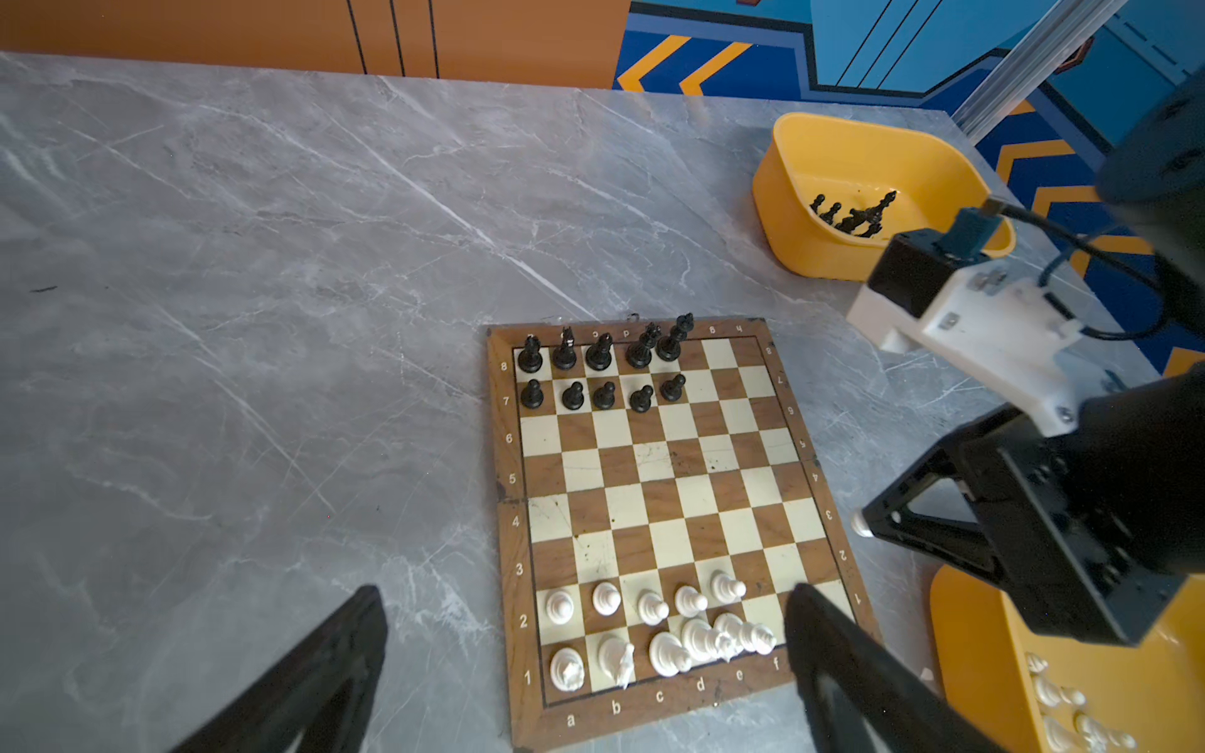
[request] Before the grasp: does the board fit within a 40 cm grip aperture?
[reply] Yes.
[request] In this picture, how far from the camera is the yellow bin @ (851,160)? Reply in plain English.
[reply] The yellow bin @ (851,160) is at a depth of 48.2 cm.
